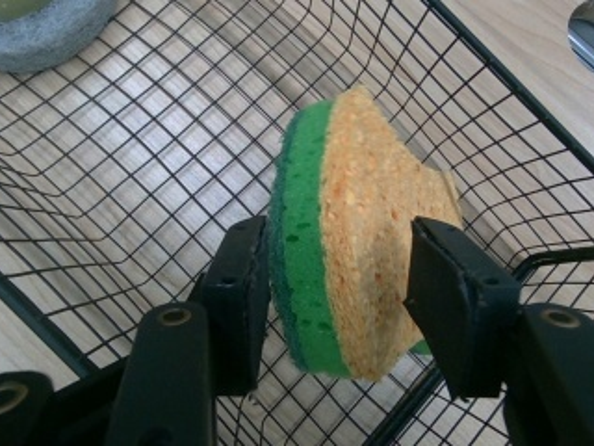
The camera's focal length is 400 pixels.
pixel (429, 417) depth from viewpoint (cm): 17.8
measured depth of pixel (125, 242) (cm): 17.7
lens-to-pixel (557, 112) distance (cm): 21.2
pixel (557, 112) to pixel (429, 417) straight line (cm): 17.0
